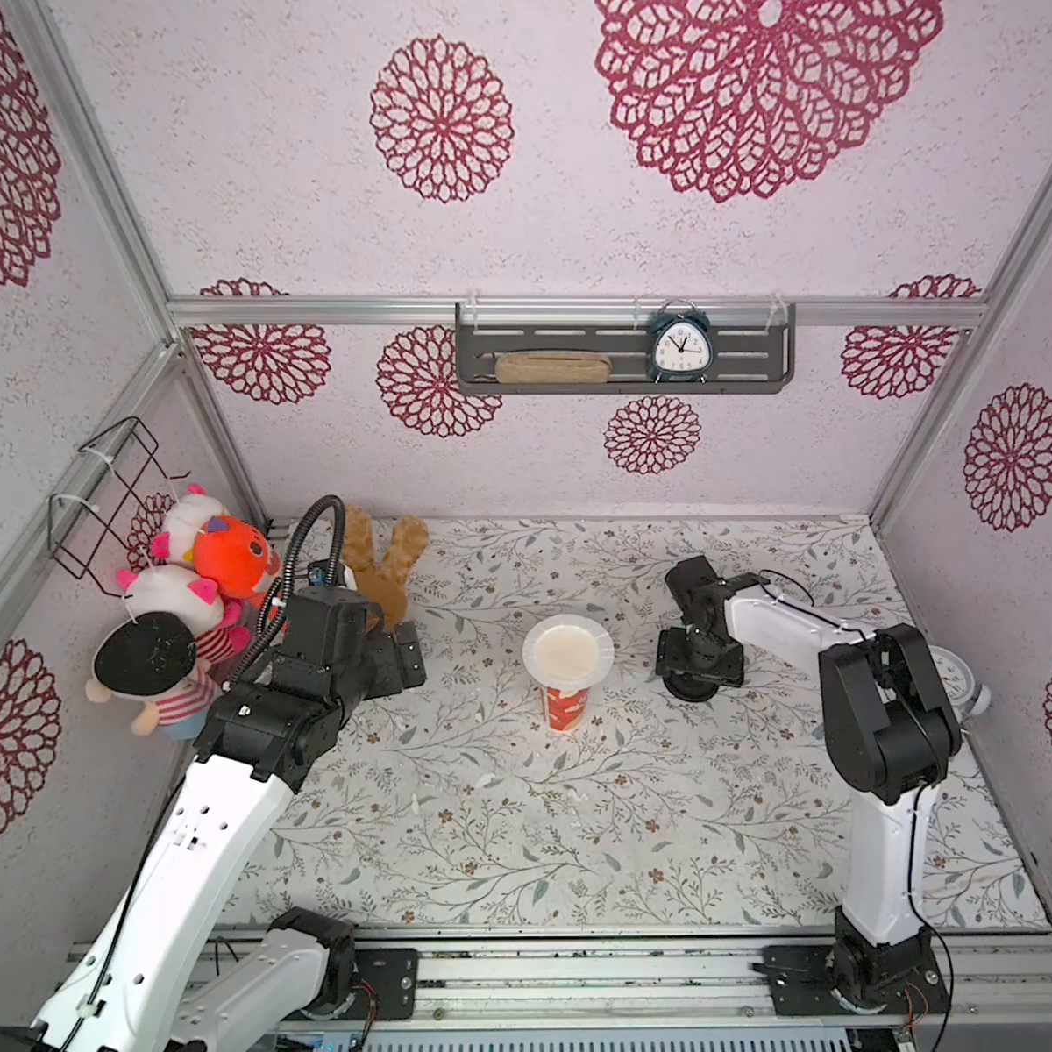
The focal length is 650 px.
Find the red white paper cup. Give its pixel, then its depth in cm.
(565, 711), 89.9 cm
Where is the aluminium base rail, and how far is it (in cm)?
(991, 978), 77.2 cm
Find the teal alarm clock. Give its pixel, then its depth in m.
(680, 346), 0.914 m
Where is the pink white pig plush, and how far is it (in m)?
(212, 620), 0.889 m
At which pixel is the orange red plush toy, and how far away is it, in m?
(242, 561), 0.947 m
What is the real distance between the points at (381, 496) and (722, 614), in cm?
73.8
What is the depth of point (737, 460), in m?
1.189
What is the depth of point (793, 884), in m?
0.831
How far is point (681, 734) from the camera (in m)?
0.966
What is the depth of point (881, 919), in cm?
63.5
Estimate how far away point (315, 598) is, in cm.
54.0
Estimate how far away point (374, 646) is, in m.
0.656
